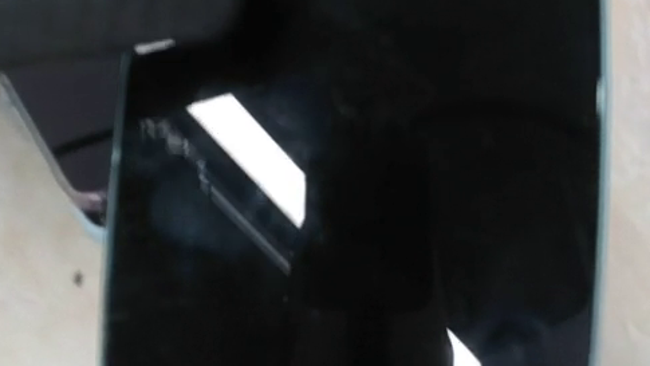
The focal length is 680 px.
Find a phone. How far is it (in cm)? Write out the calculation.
Pixel: (355, 229)
Endpoints: (123, 113), (604, 133)
Apparent span = sqrt((604 - 123)^2 + (133 - 113)^2) = 481 px
Actual span ≈ 6.8 cm
Distance from the camera = focal length * actual span / apparent span = 680 * 6.8 / 481 = 9.6 cm
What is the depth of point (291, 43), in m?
0.10
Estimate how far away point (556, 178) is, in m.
0.09
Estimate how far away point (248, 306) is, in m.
0.09
